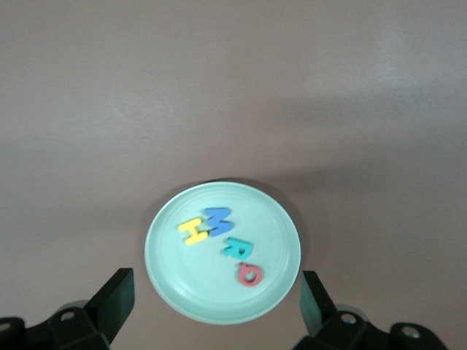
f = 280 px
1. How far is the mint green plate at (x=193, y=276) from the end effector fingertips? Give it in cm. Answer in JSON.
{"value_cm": 24.6}
